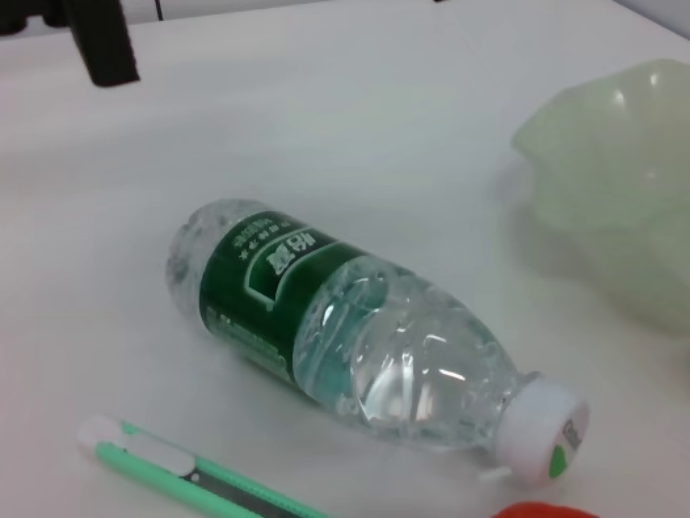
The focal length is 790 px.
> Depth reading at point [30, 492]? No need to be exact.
Maybe 29cm.
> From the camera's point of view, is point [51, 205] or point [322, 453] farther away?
Point [51, 205], by depth.
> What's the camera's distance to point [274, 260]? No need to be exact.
Its depth is about 30cm.
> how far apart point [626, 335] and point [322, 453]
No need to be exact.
Around 14cm.
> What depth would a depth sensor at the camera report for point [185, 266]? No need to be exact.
Around 33cm.
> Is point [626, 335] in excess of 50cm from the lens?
No
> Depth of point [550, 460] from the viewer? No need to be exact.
That's 25cm.
